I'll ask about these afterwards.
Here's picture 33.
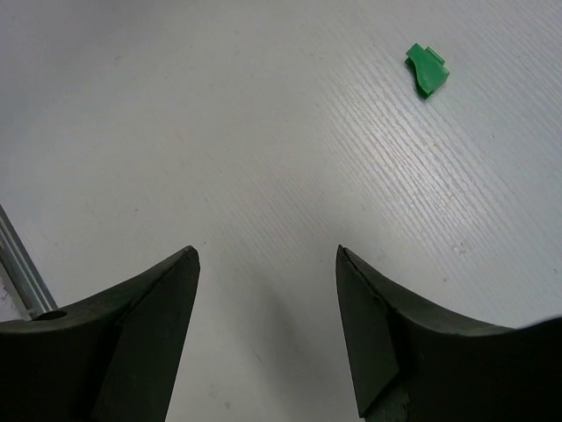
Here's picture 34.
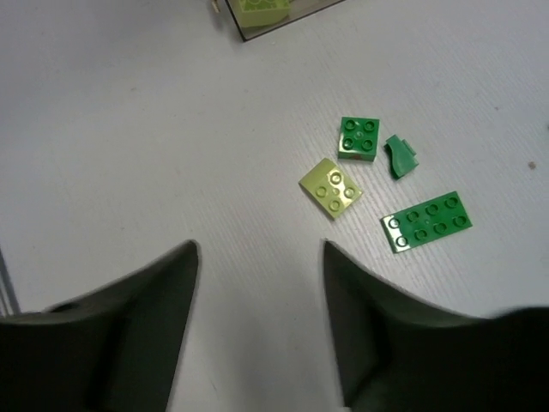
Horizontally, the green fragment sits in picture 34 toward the right.
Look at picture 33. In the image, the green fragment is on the right.
